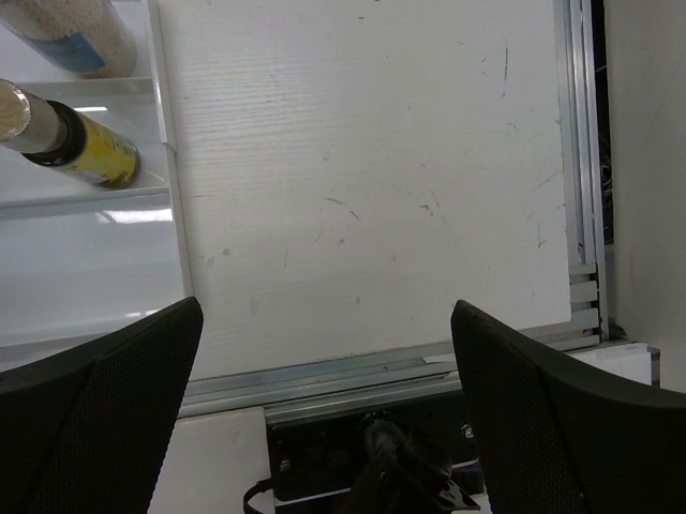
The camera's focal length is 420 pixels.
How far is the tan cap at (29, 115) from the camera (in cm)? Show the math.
Real size ≈ 2.8 cm
Opposite edges: (29, 93), (29, 152)
Size in the image = 152 − 93 = 59 px
Depth = focal length × real size ÷ size in the image = 420 × 2.8 ÷ 59 = 19.9 cm
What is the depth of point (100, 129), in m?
0.26
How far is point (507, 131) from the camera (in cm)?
39.3
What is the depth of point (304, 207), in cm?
36.5
